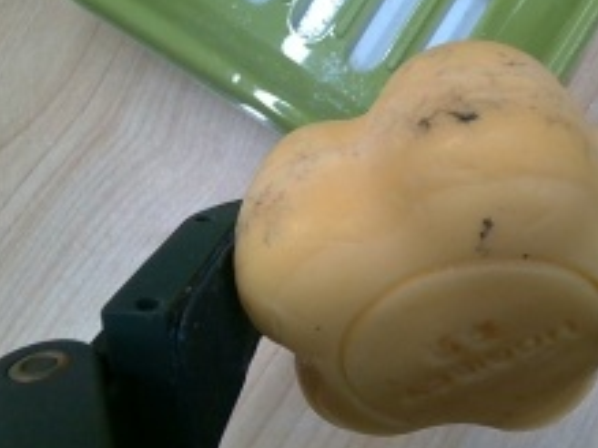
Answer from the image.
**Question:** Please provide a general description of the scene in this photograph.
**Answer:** A yellow-orange object with rounded lobes and dark smudges is seen close up, beside a dark gripper part. Behind it, a glossy green item with slots rests on a pale surface with a wood-grain appearance.

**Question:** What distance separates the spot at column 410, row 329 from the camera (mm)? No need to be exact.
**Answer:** 64

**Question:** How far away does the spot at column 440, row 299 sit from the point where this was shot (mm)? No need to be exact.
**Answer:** 62

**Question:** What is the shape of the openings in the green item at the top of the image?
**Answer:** The openings are elongated slots with rounded ends.

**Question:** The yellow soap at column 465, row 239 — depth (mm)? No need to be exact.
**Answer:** 58

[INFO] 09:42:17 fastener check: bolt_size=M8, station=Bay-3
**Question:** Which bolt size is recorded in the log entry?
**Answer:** M8

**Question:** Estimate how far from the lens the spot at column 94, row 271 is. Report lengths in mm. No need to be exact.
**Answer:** 186

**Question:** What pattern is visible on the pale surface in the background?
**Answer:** A wood-grain pattern

